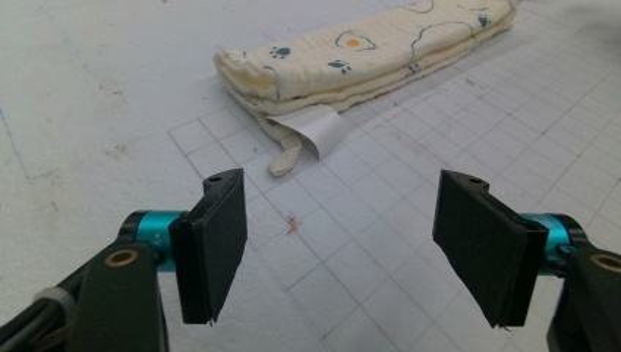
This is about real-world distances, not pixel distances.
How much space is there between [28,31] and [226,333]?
28.6 centimetres

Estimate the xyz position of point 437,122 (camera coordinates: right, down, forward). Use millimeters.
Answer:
(85, -36, 214)

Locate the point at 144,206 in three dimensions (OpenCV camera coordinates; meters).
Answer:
(-0.082, 0.015, 0.155)

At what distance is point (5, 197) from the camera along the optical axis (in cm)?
15.2

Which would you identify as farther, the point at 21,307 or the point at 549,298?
the point at 549,298

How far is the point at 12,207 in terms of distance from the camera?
5.88 inches

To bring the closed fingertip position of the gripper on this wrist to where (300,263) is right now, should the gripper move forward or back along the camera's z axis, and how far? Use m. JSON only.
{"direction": "forward", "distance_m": 0.029}

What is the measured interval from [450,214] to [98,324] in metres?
0.089

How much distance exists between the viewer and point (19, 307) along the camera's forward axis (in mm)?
111

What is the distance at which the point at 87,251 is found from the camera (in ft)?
0.453

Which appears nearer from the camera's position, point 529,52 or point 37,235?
point 37,235

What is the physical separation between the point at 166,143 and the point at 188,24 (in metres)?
0.148

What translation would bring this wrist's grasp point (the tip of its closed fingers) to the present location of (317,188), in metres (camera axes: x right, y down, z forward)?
(-0.006, -0.001, 0.056)

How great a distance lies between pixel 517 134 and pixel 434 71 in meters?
0.080

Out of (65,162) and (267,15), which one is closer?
(65,162)

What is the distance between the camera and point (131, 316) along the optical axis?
0.164 ft

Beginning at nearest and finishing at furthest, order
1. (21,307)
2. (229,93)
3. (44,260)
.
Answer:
(21,307) < (44,260) < (229,93)

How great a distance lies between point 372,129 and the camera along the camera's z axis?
204mm

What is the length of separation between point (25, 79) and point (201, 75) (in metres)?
0.113

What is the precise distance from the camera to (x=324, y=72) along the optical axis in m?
0.190

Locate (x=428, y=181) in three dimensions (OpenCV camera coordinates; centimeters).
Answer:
(6.6, 0.3, 18.0)

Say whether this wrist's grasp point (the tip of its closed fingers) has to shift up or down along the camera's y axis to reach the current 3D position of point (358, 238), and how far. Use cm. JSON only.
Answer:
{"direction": "down", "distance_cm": 2.2}

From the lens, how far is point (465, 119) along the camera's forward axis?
0.217m

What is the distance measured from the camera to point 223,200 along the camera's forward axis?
0.270ft

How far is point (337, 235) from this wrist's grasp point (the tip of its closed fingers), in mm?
45

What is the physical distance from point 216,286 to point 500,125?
217mm

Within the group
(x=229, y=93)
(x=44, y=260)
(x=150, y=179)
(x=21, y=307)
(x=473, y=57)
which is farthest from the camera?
(x=473, y=57)
